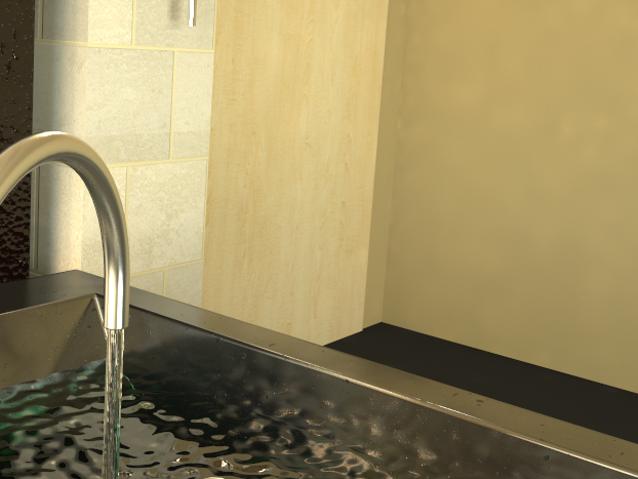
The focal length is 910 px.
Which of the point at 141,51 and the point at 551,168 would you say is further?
the point at 551,168

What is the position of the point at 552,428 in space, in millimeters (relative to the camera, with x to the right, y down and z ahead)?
(336, 271, 1337)

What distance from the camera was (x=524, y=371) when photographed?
12.5ft

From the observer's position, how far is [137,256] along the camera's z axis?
2.50m

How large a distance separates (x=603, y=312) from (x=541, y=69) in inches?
39.7

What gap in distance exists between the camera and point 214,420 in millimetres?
1549

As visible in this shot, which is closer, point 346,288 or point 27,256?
point 27,256

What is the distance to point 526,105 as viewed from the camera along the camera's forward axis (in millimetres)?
3748

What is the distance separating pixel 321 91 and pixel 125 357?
2.01 meters

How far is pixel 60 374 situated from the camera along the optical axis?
1698mm

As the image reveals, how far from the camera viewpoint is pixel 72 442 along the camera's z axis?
1.43 m

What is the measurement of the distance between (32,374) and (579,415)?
2.29 meters

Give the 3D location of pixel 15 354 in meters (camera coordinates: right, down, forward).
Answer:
(-0.55, 0.21, 1.65)

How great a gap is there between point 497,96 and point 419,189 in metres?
0.56

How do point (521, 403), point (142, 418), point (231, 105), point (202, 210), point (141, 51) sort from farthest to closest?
point (521, 403) → point (231, 105) → point (202, 210) → point (141, 51) → point (142, 418)

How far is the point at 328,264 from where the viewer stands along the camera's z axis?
3.85 metres

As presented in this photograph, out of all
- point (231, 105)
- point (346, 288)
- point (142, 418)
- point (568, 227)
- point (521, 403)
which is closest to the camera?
point (142, 418)

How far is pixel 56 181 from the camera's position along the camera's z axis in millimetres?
2355

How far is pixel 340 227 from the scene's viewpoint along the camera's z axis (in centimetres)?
387

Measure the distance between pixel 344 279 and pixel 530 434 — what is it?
8.76 ft

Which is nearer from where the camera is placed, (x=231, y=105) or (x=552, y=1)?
(x=231, y=105)

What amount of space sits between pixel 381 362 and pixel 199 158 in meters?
1.50

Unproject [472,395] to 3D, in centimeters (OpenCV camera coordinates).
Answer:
(24, 24, 144)
